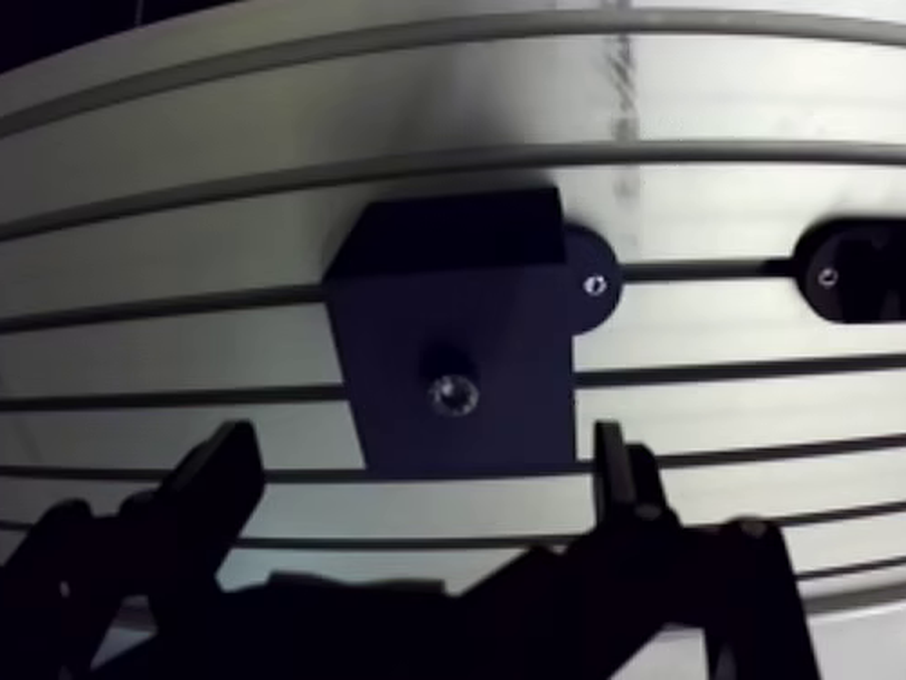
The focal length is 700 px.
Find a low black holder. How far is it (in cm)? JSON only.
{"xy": [467, 284], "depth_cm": 20.1}
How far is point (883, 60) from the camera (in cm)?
22.6
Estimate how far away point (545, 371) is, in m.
0.216
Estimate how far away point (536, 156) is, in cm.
25.5
